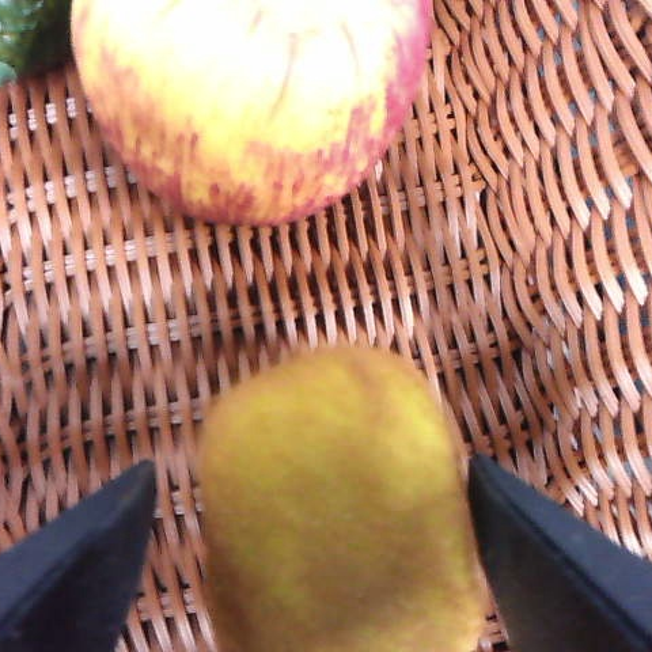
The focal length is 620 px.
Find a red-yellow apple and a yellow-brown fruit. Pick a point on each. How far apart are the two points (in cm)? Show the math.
Red-yellow apple: pixel (250, 97), depth: about 10.4 cm
Yellow-brown fruit: pixel (337, 503), depth: about 10.5 cm
Offset in the image plane: about 7.0 cm
Depth offset = 10.5 - 10.4 = 0.1 cm
Straight-line distance = sqrt(offset in the image plane^2 + depth offset^2) = sqrt(7.0^2 + 0.1^2) = 7.0 cm
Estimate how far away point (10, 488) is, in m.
0.15
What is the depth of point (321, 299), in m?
0.16
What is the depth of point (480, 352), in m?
0.16
